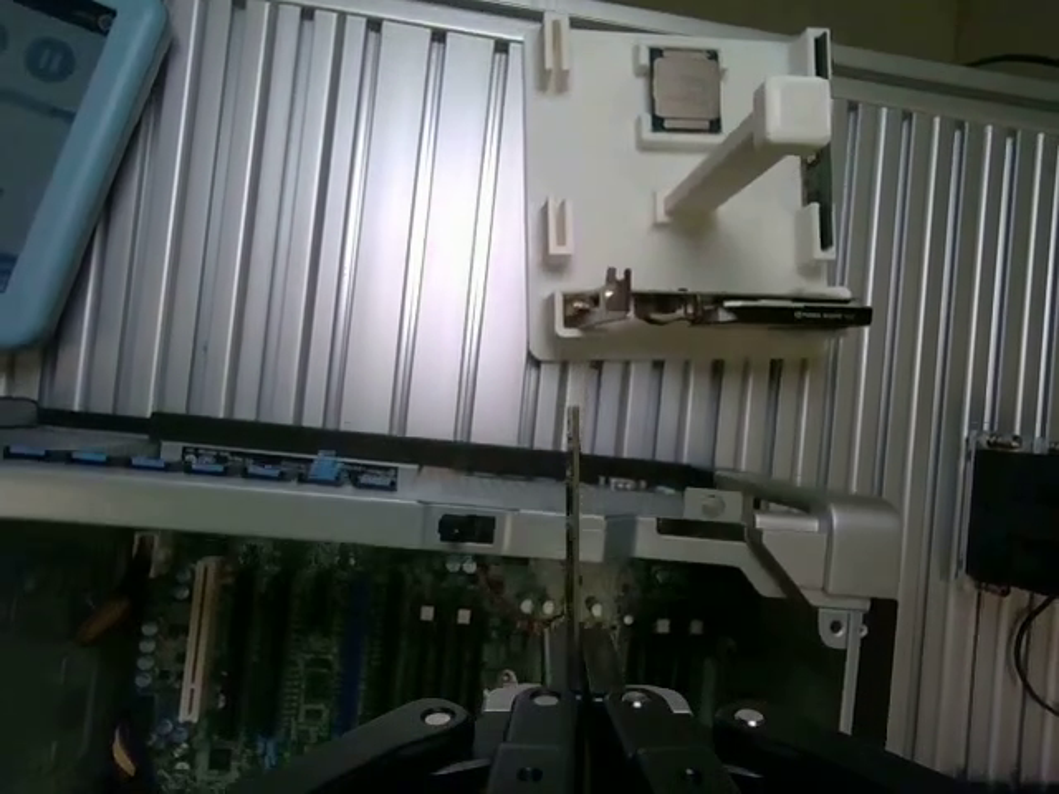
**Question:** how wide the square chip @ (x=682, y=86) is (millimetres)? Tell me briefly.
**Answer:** The width of the square chip @ (x=682, y=86) is 45 mm.

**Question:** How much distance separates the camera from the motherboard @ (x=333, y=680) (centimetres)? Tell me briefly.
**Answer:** Looking through the camera, the motherboard @ (x=333, y=680) is about 37 cm away.

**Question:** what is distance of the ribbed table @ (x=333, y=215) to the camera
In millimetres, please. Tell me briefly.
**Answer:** The ribbed table @ (x=333, y=215) sits 391 mm from the camera.

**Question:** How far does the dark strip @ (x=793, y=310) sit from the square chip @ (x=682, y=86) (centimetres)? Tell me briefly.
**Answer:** Straight-line distance, the square chip @ (x=682, y=86) to the dark strip @ (x=793, y=310): 16 cm.

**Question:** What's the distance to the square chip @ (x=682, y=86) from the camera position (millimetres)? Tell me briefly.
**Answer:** Seen from the camera, the square chip @ (x=682, y=86) lies at a depth of 398 mm.

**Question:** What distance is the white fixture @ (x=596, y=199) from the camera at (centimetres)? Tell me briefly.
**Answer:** The white fixture @ (x=596, y=199) sits 40 cm from the camera.

